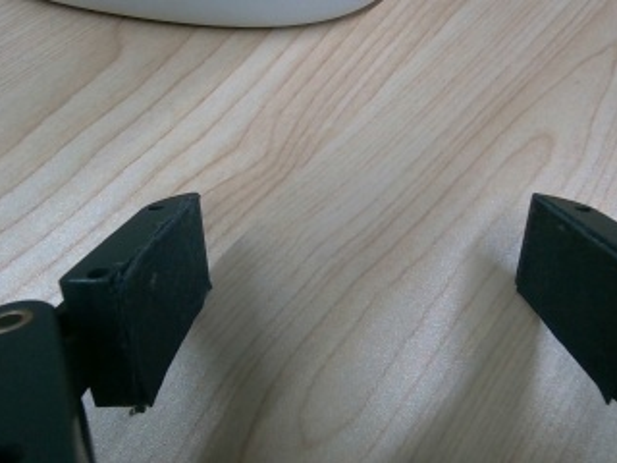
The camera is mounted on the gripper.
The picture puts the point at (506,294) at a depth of 10 centimetres.
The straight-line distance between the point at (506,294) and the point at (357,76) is 8 centimetres.
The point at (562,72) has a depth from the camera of 13 centimetres.
